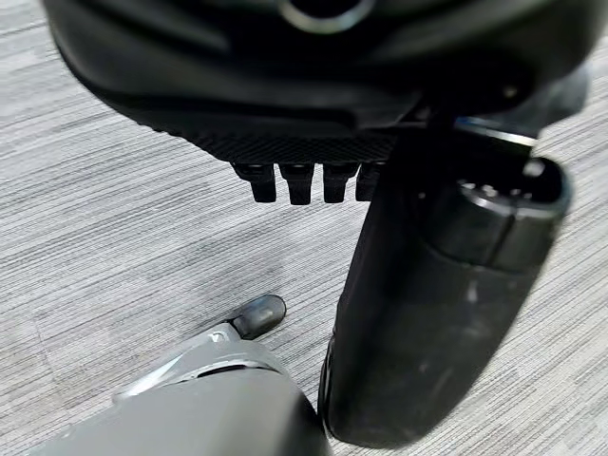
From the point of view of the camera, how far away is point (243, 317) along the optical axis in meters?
0.573

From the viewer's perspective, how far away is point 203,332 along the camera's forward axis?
1.861ft

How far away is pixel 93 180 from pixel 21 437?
1.625 ft

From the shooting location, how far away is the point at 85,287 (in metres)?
0.559

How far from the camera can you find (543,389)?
2.147 ft

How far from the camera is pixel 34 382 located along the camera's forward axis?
523 millimetres

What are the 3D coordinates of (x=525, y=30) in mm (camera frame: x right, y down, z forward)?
(29, -30, 41)

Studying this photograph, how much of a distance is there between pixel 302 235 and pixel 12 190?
0.596 meters

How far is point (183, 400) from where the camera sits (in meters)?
0.096

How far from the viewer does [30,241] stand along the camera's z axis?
56.2 centimetres

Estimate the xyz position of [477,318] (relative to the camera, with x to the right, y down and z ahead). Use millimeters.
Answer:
(28, 14, 51)

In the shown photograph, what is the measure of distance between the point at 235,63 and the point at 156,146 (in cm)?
70.1

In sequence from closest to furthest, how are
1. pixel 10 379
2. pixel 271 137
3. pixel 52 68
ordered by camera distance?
pixel 271 137 < pixel 10 379 < pixel 52 68

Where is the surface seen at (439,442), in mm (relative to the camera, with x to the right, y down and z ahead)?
(248, 418, 597)

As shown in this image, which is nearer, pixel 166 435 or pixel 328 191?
pixel 166 435

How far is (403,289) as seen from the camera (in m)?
0.050

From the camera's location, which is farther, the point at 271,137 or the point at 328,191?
the point at 328,191

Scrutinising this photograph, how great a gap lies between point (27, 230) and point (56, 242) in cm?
6.4

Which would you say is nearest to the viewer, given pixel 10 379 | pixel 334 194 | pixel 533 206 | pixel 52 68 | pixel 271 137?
pixel 533 206

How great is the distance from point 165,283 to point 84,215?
219mm

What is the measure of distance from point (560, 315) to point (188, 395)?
0.875m

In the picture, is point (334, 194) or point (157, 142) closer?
point (334, 194)

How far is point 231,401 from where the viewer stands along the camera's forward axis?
3.88 inches
